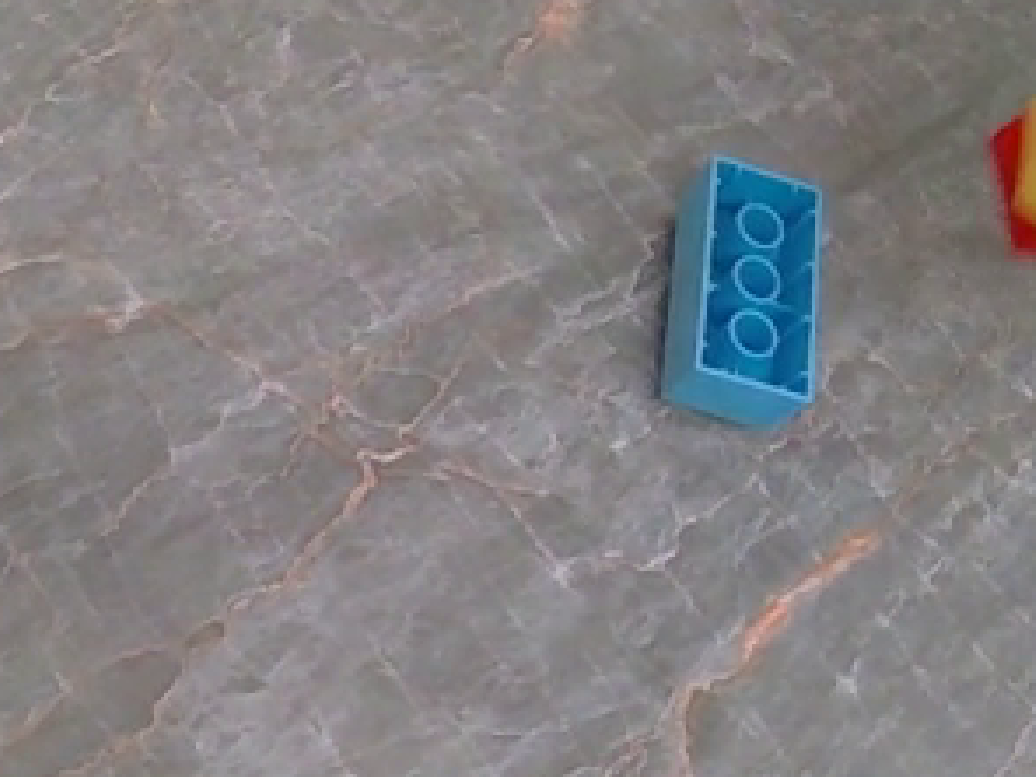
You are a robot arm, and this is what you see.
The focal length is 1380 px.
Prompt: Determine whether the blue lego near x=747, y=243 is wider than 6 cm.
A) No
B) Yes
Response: A)

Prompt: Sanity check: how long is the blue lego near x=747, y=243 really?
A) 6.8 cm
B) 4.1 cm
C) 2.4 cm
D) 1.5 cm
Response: A)

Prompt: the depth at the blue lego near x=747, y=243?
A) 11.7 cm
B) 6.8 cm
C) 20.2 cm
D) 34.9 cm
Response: D)

